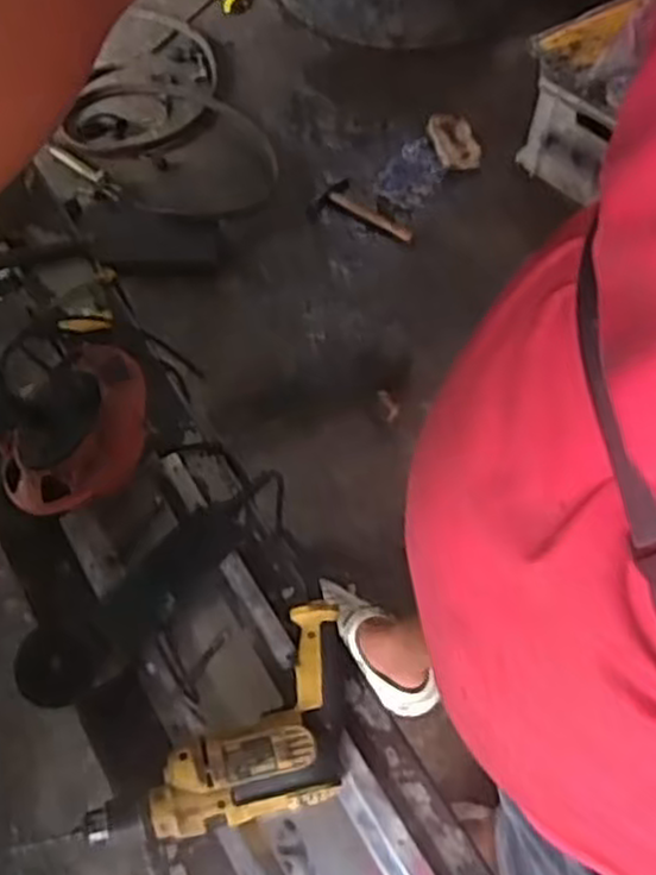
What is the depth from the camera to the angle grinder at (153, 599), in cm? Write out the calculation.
Edges: (14, 671), (276, 476)
Physical size parallel to the image plane ≈ 34.3 cm
Size in pixels = √((276 − 14)² + (671 − 476)²) = 327 px
Focal length ≈ 880 px
Depth = focal length × physical size ÷ size in pixels = 880 × 34.3 ÷ 327 = 92.3 cm
